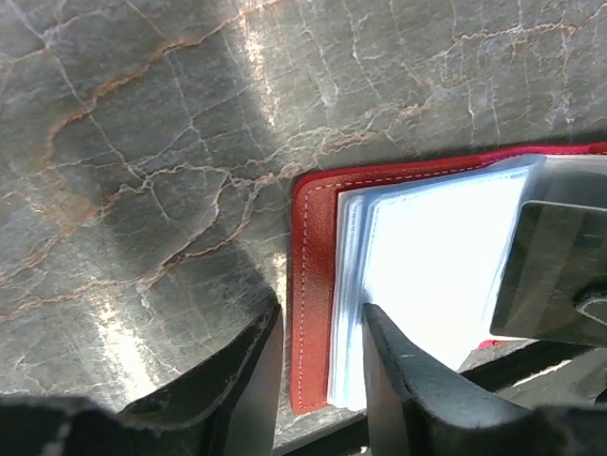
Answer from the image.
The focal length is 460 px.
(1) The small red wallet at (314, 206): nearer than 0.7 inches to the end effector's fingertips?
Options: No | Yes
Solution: No
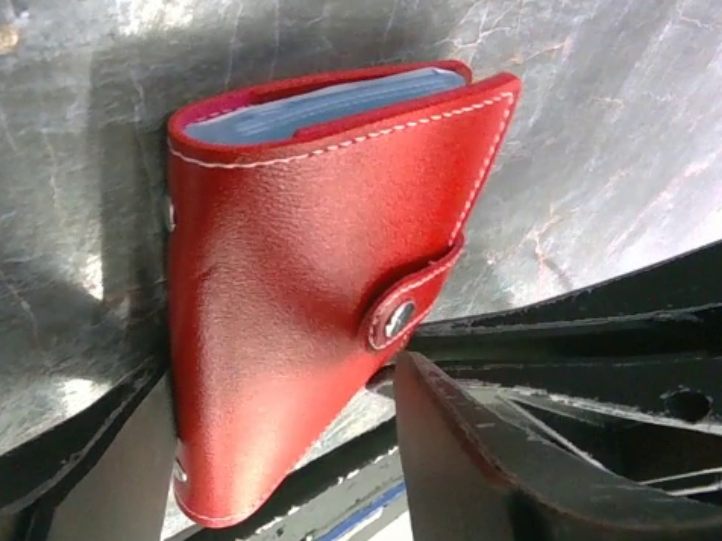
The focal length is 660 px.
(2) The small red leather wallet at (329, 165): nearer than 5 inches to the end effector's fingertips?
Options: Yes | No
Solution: Yes
